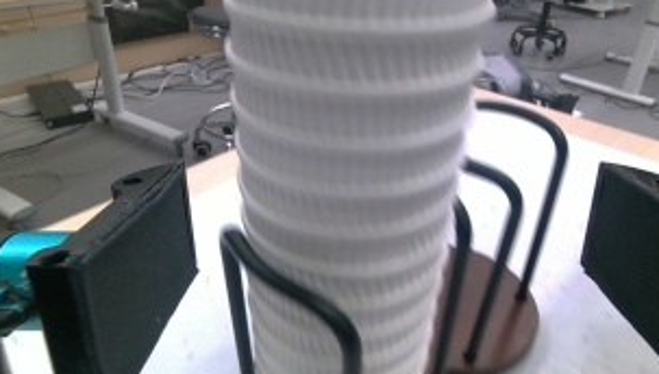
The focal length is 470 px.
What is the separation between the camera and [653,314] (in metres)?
0.08

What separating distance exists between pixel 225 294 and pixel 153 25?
2.57 m

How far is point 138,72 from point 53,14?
2.898ft

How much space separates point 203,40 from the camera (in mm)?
2755

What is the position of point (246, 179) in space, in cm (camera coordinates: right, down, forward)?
(-2.6, -0.2, 15.0)

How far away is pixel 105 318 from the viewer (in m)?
0.06

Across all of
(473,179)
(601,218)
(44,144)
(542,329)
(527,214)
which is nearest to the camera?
(601,218)

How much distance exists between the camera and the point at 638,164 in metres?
0.49

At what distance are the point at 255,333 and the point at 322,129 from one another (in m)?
0.11

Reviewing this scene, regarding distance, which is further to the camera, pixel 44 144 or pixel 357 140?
pixel 44 144

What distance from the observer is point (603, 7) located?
3.94 meters

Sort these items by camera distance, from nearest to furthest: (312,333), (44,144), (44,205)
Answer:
(312,333) < (44,205) < (44,144)

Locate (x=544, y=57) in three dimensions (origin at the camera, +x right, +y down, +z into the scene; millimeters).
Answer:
(1371, -825, 2930)

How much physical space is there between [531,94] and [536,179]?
1.61 metres

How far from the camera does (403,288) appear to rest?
15.5cm

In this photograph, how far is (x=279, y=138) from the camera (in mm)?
128

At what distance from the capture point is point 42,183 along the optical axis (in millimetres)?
1555

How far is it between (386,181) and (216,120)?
6.134ft

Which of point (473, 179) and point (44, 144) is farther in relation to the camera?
point (44, 144)

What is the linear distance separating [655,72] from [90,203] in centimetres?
311.1

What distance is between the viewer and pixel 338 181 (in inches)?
5.10

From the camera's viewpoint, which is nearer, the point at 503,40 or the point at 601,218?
the point at 601,218

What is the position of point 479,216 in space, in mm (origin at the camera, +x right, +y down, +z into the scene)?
(129, 25, 400)
